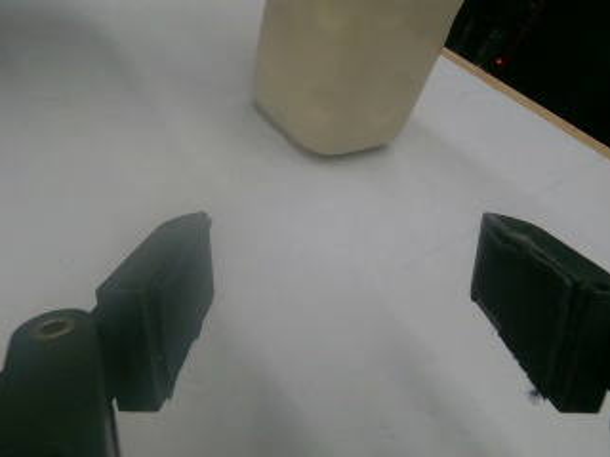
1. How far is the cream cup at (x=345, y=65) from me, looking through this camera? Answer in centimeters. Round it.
Estimated at 20 cm.
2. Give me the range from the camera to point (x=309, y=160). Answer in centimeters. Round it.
24 cm or so.
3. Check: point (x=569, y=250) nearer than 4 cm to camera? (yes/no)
No
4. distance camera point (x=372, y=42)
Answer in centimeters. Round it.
19 cm or so.
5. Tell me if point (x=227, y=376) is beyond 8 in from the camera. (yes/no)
No
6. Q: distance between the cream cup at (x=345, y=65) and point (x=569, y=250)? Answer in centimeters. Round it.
They're about 15 cm apart.
